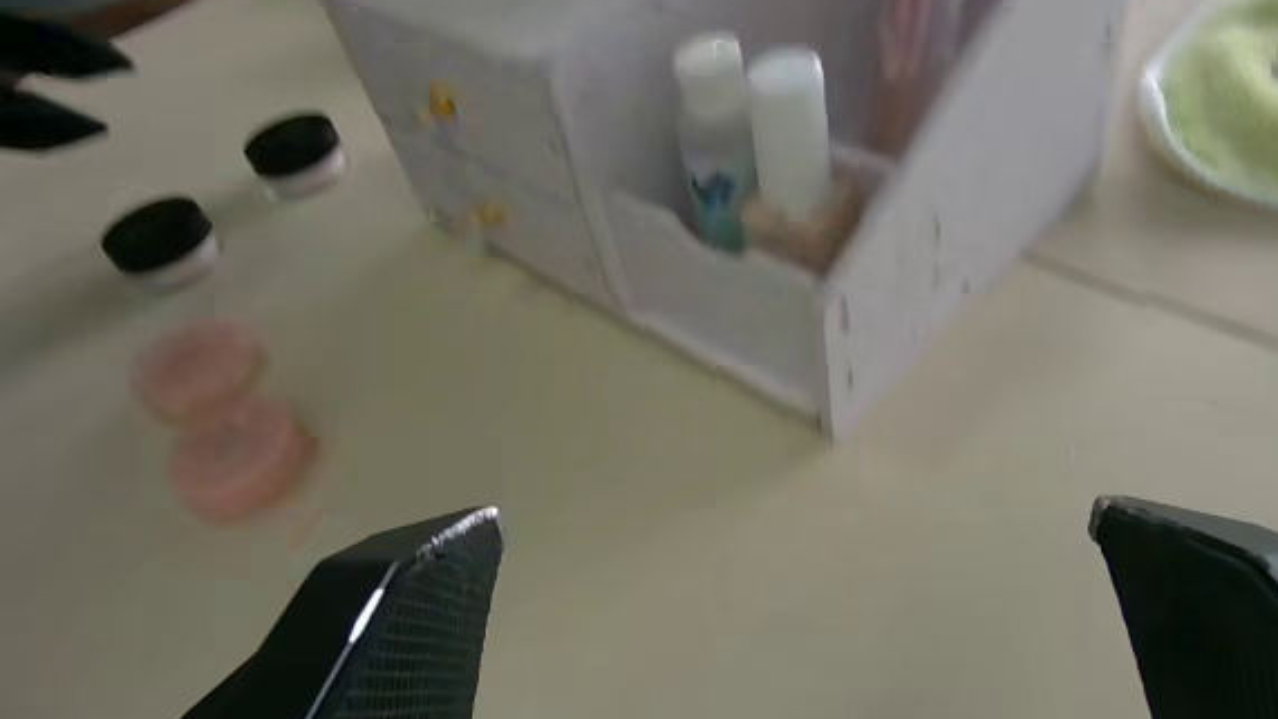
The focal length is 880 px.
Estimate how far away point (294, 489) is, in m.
0.35
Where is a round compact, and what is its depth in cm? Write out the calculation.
Position in the image: (296, 153)
Edge pixels: (258, 175), (336, 136)
Apparent size = sqrt((336 - 258)^2 + (175 - 136)^2) = 87 px
Physical size ≈ 4.9 cm
Distance from the camera = focal length * physical size / apparent size = 880 * 4.9 / 87 = 49.6 cm
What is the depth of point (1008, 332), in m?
0.34
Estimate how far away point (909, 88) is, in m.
0.35
